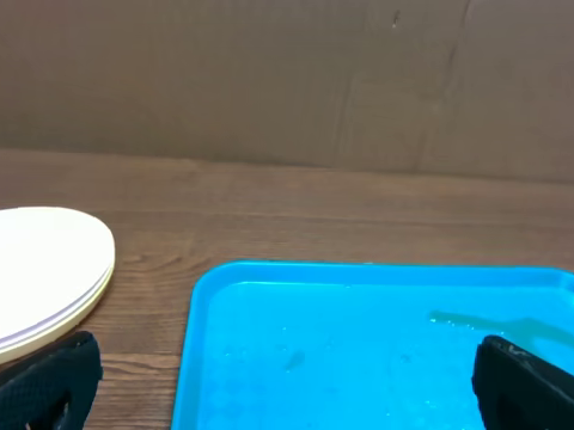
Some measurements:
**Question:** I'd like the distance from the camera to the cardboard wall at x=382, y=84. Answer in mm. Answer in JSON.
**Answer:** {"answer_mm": 568}

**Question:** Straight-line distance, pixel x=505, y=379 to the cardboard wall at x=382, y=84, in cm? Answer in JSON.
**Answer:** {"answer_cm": 54.3}

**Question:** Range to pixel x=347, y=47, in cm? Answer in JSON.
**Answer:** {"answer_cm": 53.6}

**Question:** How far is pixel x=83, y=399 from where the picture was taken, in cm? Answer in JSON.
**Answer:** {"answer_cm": 8.8}

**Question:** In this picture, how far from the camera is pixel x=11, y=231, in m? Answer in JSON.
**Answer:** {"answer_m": 0.376}

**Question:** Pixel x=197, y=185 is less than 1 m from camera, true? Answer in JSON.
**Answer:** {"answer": true}

